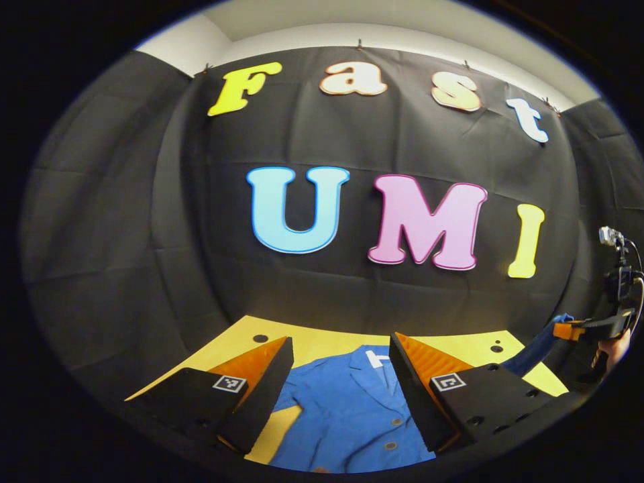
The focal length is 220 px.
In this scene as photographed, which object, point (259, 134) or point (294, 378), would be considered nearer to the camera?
point (294, 378)

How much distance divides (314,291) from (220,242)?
408mm

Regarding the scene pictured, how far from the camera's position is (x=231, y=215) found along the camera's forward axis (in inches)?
28.20

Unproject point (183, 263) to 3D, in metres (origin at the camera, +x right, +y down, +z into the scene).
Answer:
(-0.591, 0.100, 0.771)

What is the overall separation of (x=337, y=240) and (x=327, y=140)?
37.1 centimetres

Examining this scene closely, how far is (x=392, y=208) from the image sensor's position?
615mm

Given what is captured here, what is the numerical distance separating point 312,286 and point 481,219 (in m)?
0.62

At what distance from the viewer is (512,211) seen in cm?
50.9

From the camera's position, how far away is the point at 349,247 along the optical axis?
667mm

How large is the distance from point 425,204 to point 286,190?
43.9cm

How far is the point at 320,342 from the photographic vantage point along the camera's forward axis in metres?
0.67

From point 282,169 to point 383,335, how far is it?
2.476 ft

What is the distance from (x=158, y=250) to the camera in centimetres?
70.0

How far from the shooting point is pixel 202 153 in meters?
0.69

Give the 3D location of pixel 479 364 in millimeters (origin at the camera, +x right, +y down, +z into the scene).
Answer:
(495, 448, 433)

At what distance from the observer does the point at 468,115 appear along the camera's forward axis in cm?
50.2

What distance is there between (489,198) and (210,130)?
106.6 cm

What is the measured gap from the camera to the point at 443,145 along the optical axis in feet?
1.80

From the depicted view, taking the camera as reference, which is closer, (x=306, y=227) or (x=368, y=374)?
(x=368, y=374)

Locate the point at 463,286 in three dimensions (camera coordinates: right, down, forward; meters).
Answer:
(0.478, 0.172, 0.601)
